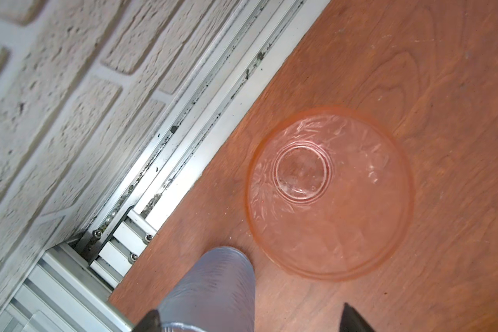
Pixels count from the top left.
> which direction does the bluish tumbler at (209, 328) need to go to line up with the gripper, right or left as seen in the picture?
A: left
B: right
B
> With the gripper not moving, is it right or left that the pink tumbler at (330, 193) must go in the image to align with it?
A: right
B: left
B
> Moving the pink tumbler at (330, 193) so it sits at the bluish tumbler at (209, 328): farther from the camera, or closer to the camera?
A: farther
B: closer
B
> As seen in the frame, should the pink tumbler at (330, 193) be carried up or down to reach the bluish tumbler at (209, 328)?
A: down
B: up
A
